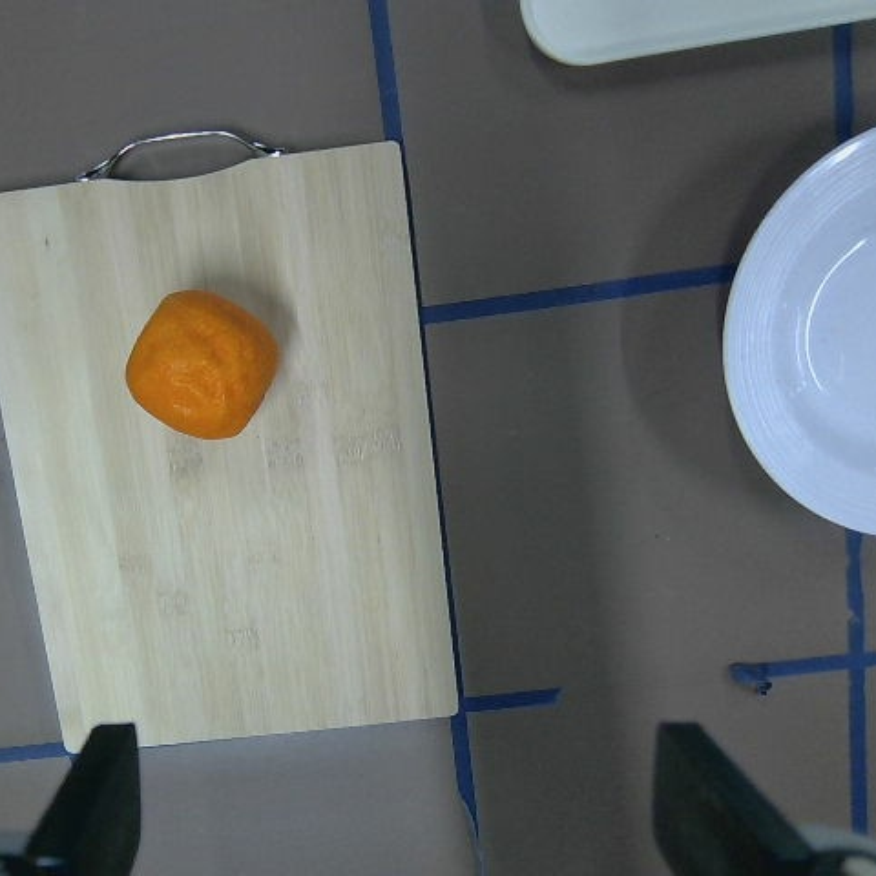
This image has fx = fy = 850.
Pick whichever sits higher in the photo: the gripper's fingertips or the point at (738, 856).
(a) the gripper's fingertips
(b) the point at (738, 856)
(a)

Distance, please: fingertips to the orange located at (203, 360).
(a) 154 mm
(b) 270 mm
(b)

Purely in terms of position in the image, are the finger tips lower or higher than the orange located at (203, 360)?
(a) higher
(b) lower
(b)

